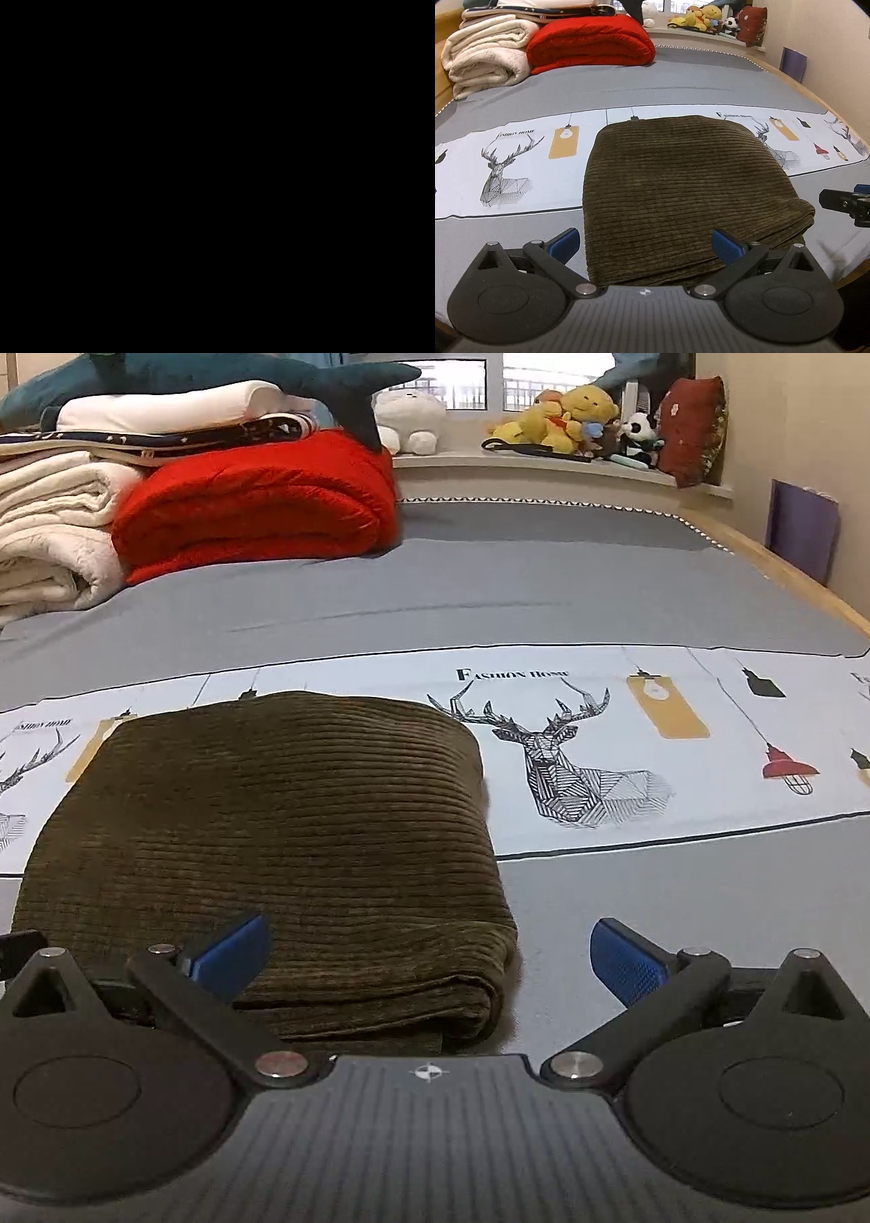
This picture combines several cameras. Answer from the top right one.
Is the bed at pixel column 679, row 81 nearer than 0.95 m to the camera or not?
Yes.

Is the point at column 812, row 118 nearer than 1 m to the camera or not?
Yes.

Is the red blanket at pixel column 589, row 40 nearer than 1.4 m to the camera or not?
Yes.

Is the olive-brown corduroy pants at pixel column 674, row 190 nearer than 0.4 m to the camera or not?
Yes.

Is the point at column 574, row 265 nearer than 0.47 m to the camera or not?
Yes.

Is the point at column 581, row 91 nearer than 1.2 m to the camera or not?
Yes.

